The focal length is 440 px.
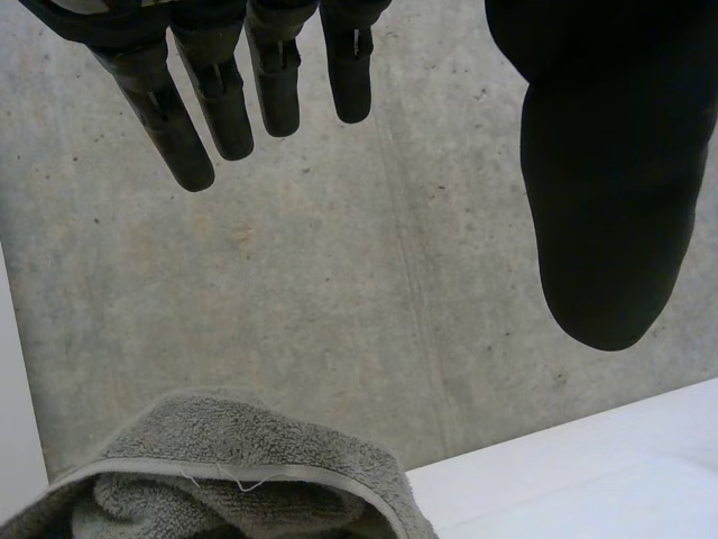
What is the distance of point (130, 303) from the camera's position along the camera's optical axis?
2.065 feet

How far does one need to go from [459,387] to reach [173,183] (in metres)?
0.541

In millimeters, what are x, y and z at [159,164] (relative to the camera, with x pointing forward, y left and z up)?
(644, 294, 160)

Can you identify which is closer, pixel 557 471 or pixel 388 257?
pixel 557 471

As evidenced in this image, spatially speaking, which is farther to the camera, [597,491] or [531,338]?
[531,338]

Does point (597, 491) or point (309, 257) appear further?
point (309, 257)

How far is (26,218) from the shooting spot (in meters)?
0.611

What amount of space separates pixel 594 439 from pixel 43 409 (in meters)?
0.790

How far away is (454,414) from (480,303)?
0.601ft

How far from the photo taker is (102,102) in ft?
2.077

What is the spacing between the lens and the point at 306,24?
2.268 feet

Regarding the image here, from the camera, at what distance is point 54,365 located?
23.98 inches

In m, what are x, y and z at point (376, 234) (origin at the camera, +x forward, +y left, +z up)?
(0.695, -0.026, 0.062)

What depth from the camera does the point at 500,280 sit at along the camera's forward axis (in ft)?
2.384

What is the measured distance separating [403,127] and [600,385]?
1.803ft

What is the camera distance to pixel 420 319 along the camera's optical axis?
0.701 metres

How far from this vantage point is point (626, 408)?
743 millimetres
